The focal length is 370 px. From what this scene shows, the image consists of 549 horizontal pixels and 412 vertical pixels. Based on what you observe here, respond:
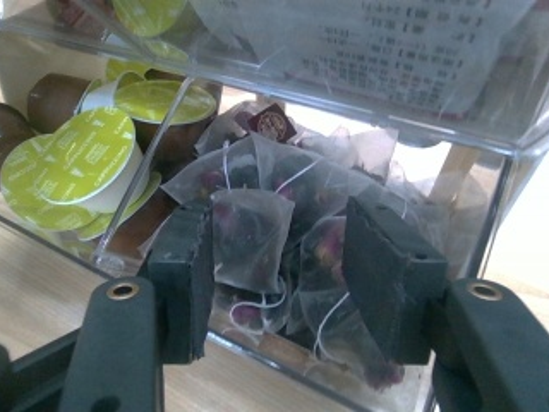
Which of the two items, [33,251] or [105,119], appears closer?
[105,119]

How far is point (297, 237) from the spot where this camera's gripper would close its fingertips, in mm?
60

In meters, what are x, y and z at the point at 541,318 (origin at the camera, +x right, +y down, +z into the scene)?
(0.147, 0.062, 0.216)

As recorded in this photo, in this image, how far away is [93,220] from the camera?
169 mm

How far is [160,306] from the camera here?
6.9 cm

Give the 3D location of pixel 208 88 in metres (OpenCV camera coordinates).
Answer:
(-0.035, -0.062, 0.193)

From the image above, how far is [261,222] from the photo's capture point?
0.155 meters

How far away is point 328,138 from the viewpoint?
197mm

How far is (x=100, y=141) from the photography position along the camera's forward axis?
16.5cm

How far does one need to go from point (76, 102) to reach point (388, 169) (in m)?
0.176

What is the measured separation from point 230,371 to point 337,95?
0.483 feet

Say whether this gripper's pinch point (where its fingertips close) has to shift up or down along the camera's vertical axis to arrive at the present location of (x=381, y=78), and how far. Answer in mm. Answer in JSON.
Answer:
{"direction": "up", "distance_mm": 42}

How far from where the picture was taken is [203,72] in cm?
14.1

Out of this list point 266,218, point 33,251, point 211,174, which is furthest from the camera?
point 33,251

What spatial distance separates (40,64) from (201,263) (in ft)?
0.666

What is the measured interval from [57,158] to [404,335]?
162mm

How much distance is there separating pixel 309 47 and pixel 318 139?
0.298ft

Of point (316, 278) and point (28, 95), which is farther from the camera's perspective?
point (28, 95)

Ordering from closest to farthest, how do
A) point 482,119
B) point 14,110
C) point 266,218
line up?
point 482,119, point 266,218, point 14,110

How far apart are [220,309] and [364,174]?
0.092 m

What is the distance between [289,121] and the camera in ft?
0.651

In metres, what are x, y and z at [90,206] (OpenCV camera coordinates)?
(-0.080, 0.000, 0.157)

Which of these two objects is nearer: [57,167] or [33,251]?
[57,167]

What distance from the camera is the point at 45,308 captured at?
21.2 cm

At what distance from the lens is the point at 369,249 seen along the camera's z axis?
8.7cm

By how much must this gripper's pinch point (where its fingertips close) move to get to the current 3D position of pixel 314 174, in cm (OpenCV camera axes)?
(1.7, -2.1, 5.7)

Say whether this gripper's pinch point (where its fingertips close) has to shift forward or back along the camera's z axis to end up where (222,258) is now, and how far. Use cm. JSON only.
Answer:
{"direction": "forward", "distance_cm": 4.2}
